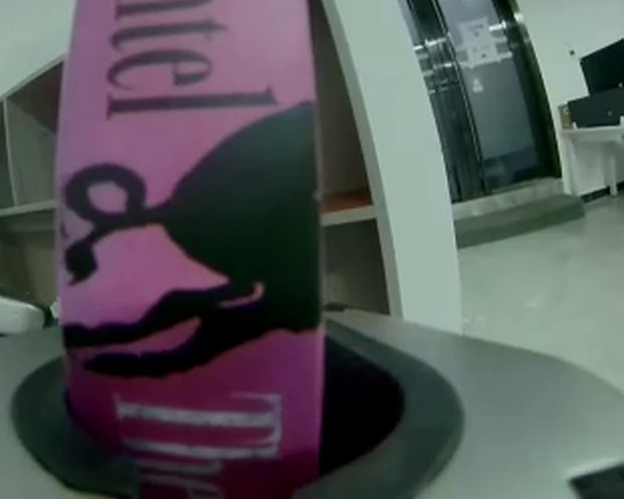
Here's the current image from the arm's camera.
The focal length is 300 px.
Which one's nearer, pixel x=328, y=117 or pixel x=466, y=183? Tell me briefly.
Pixel x=328, y=117, it seems.
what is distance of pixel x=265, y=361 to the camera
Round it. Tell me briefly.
Estimated at 6 centimetres.
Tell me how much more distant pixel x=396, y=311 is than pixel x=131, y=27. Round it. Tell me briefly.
Around 27 centimetres, I think.
